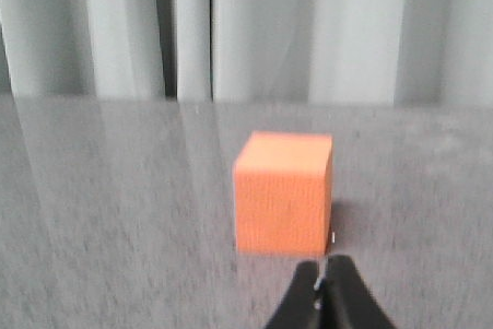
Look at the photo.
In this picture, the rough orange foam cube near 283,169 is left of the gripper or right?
Should be left.
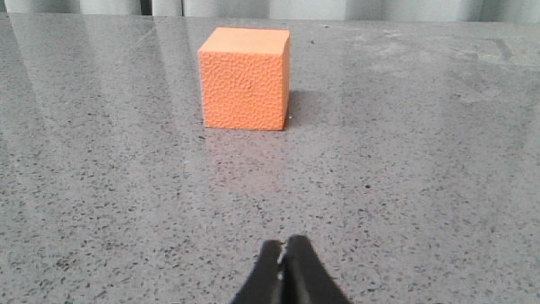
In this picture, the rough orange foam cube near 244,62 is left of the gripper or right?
Should be left.
